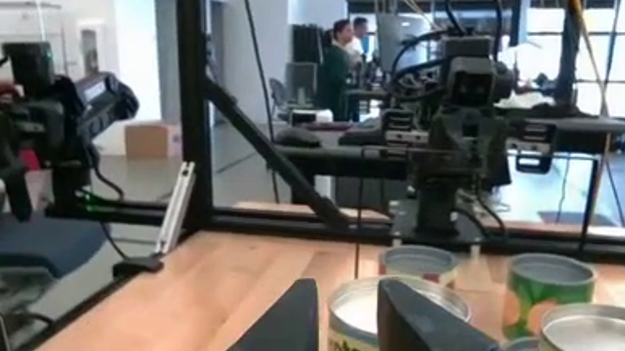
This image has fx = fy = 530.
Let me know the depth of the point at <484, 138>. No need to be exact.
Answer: 22 in
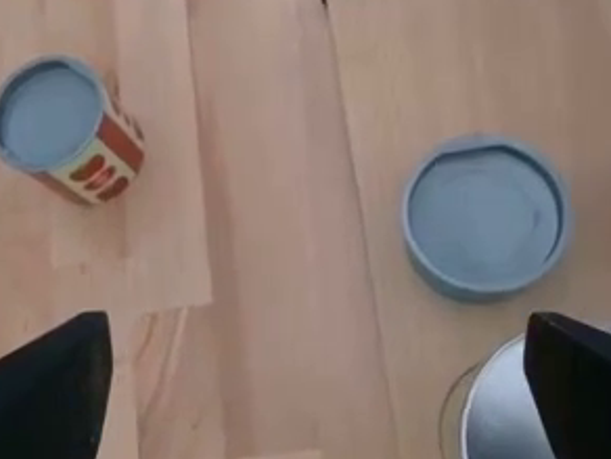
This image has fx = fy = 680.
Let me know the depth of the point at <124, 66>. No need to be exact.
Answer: 16 in
